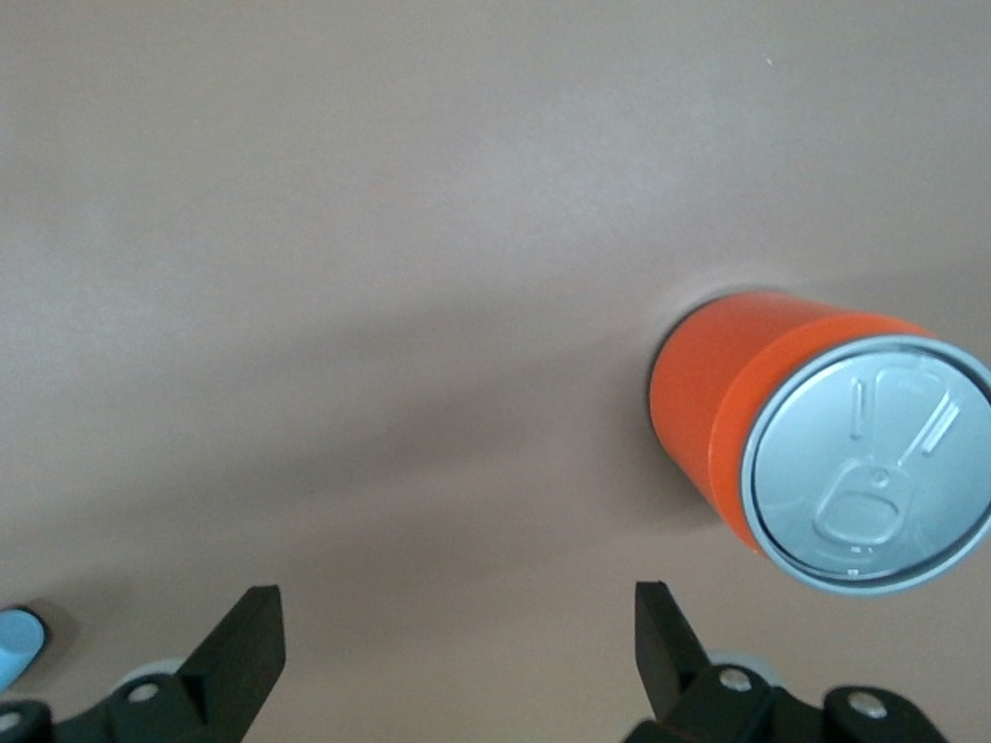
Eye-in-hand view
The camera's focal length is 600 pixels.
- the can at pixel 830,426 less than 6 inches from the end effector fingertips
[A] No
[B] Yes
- A
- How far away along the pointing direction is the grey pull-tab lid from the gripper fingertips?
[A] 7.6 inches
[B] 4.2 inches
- A
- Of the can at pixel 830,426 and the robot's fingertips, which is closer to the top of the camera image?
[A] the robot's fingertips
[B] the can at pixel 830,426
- B
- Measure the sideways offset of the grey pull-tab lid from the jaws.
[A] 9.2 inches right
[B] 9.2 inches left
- A
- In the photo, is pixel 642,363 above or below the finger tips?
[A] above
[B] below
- A
